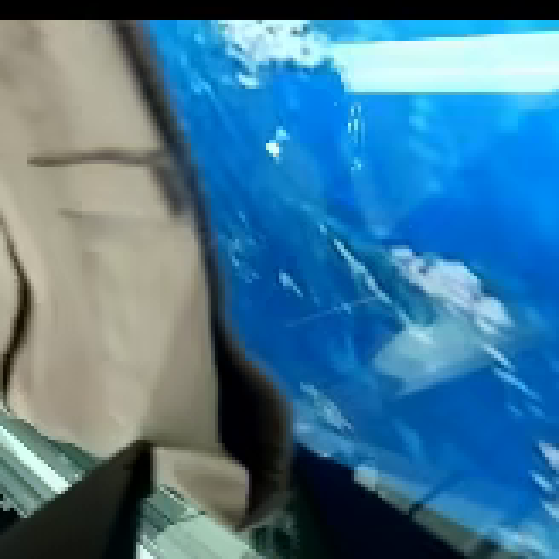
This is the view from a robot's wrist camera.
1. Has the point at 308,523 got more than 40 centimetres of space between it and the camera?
no
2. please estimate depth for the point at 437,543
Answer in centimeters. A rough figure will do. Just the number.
14
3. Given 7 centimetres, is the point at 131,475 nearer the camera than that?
no
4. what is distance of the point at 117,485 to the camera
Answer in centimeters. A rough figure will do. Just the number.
16
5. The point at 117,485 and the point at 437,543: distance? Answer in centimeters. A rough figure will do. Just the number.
6
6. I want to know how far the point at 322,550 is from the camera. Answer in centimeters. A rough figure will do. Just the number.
16
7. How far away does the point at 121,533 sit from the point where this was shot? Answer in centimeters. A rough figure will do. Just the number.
16
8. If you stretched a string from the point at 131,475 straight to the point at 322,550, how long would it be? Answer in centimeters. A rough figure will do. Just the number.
4
